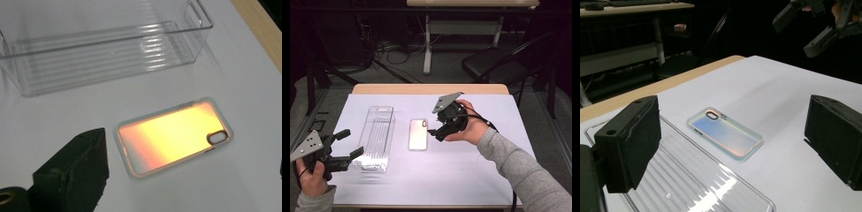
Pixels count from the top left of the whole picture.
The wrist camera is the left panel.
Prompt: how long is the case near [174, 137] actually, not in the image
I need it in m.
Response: 0.147 meters

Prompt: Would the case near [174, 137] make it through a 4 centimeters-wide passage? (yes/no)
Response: No

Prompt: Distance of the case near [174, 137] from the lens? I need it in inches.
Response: 11.8 inches

